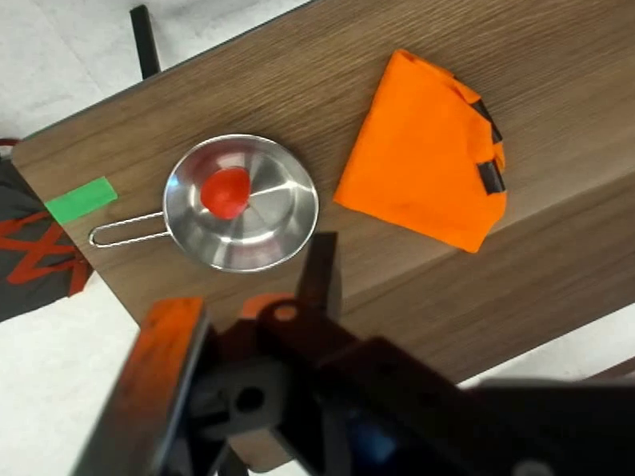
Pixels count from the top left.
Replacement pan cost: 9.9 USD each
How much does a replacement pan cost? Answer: 9.9 USD each
Can you estimate how wide the object located at 227,193 actually is? Say it as you would aloud. Answer: Four centimetres.
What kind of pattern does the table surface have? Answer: Brown wood grain
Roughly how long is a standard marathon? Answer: A marathon is about 42.2 km long.
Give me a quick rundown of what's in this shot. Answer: A wood-look tabletop seen from above holds a shiny metal pan with a red object inside, a folded orange cloth with dark stripes and a strip of green tape. A blurry gripper fills the lower part of the frame. Pale floor shows around the table, with a dark item with orange-red lines at the left edge.
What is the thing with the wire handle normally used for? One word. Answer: Cooking
